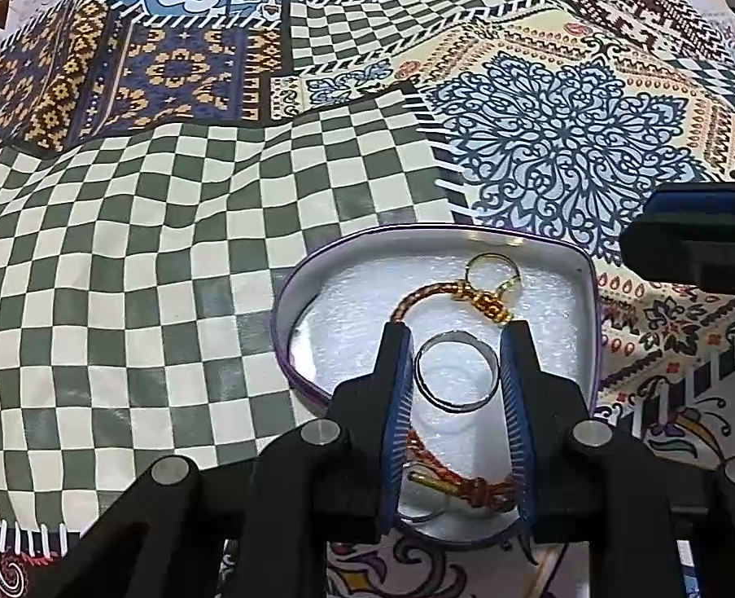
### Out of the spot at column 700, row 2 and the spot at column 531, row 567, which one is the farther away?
It would be the spot at column 700, row 2.

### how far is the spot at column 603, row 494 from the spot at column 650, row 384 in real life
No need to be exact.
Straight line: 100 mm.

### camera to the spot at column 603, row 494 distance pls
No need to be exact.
The camera is 67 mm from the spot at column 603, row 494.

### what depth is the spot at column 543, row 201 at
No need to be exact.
Roughly 190 mm from the viewpoint.

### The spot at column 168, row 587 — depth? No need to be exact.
The camera is 57 mm from the spot at column 168, row 587.

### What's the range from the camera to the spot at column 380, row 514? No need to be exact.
75 mm.

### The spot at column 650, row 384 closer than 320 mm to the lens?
Yes.

